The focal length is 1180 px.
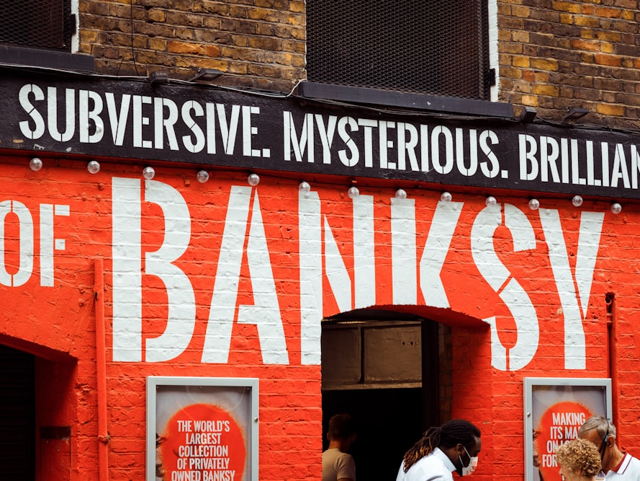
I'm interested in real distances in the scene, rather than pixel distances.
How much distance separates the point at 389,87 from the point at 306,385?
91.2 inches

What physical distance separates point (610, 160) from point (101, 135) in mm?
4093

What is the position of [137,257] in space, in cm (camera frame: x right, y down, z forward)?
(-117, 11, 760)

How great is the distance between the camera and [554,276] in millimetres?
9029

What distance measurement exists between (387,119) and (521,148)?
1.15 m

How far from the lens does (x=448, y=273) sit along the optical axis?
339 inches

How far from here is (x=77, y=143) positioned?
7.40 m

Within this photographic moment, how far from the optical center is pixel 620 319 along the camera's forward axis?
9200 millimetres

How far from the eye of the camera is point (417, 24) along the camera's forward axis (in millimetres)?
8983

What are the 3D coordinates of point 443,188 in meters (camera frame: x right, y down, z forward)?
(0.91, -0.38, 8.73)

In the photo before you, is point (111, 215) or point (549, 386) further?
point (549, 386)

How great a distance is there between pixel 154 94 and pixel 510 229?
2928 mm

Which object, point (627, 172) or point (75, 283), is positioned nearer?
point (75, 283)

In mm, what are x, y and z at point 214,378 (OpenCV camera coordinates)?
(-687, 897, 7677)

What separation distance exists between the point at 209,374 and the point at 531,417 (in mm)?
2568

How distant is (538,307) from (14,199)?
3.98 metres

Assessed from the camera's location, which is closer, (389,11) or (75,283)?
(75,283)

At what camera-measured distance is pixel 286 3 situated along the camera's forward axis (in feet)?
27.3

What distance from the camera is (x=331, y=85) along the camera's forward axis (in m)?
8.27

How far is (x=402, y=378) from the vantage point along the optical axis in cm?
1004

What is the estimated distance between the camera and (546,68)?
921cm
